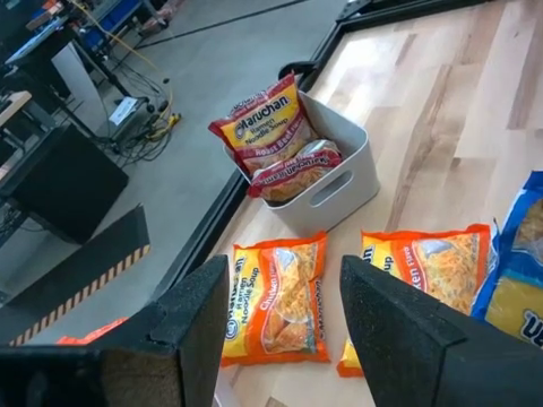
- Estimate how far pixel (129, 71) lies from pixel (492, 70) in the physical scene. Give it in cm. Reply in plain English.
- Taking depth into account, pixel (492, 70) and pixel (129, 71) are 424 centimeters apart.
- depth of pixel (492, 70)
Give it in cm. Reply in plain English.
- Pixel (492, 70) sits 49 centimeters from the camera.
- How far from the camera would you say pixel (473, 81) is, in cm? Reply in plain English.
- From the viewpoint of this photo, pixel (473, 81) is 49 centimeters away.
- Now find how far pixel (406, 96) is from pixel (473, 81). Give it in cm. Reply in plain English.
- Pixel (473, 81) and pixel (406, 96) are 8 centimeters apart.
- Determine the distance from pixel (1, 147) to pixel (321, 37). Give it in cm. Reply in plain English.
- Measured in 3D, the distance from pixel (1, 147) to pixel (321, 37) is 276 centimeters.
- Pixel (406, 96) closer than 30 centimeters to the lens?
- no
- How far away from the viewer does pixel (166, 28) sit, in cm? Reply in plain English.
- The distance between the lens and pixel (166, 28) is 508 centimeters.
